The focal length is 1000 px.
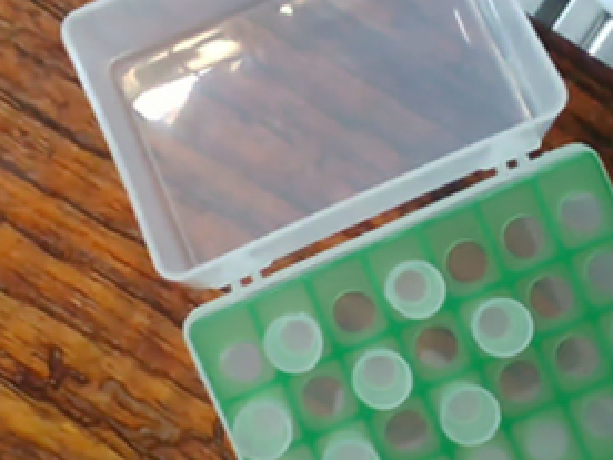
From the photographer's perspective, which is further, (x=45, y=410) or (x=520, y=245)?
(x=45, y=410)

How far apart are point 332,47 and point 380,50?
0.019 meters

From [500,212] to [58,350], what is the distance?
21.3 cm

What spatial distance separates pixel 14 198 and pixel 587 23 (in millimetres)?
240

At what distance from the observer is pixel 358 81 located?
0.397 meters

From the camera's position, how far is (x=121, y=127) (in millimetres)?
312

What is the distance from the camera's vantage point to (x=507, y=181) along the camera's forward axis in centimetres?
26.9

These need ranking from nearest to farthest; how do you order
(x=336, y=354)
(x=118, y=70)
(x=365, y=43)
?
1. (x=336, y=354)
2. (x=118, y=70)
3. (x=365, y=43)

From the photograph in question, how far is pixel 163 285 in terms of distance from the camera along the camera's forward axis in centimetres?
40.6

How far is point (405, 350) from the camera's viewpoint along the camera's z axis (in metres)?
0.263

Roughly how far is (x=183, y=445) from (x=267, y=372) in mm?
154

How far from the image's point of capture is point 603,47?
40.1 cm

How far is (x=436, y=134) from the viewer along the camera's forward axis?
1.304 ft

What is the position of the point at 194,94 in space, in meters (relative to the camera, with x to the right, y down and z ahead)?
(-0.043, -0.052, 0.390)

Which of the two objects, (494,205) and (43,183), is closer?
(494,205)

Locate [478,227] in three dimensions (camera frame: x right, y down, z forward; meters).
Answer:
(0.046, -0.001, 0.267)

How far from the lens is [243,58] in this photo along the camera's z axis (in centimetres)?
39.3

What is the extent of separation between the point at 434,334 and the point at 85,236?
0.191 m

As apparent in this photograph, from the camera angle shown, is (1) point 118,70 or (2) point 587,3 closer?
(1) point 118,70

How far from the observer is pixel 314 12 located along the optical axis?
394mm

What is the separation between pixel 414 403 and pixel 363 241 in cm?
4.5

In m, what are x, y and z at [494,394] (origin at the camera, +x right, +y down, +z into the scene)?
(0.050, 0.044, 0.264)

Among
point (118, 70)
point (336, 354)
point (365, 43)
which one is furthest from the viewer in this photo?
point (365, 43)
